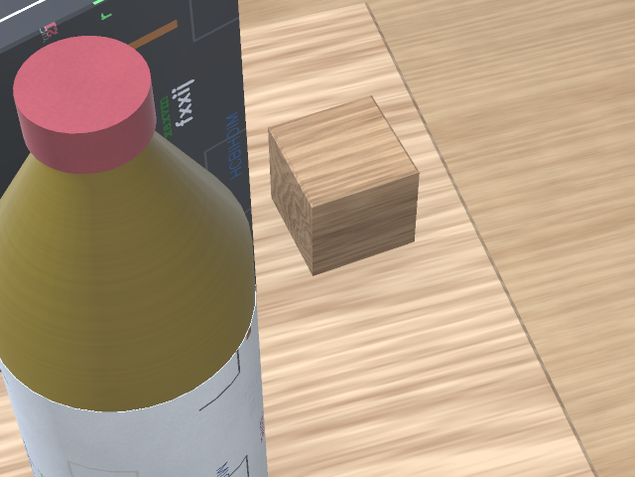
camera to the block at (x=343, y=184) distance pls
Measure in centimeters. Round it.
Estimated at 50 cm.
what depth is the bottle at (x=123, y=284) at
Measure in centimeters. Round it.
That's 33 cm.
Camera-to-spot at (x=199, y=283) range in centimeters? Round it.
Depth: 34 cm.
